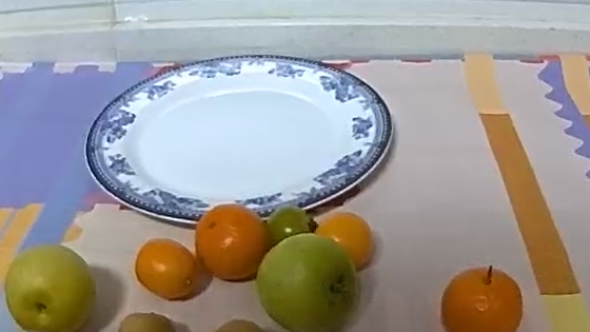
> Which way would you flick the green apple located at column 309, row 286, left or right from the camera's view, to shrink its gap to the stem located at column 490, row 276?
right
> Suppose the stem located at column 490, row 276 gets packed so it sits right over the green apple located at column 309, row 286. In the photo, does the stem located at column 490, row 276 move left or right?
left
